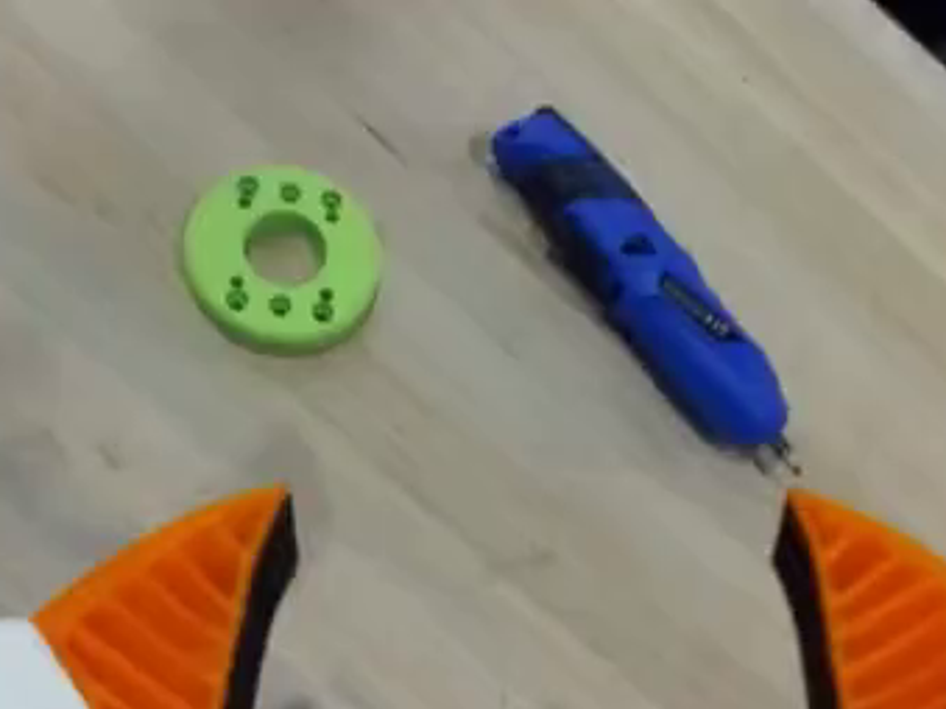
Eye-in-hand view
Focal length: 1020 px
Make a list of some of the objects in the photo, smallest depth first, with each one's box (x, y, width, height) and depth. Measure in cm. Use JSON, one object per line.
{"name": "green plastic ring", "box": [181, 167, 201, 187], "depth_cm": 47.2}
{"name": "blue utility knife", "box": [491, 106, 302, 360], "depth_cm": 50.0}

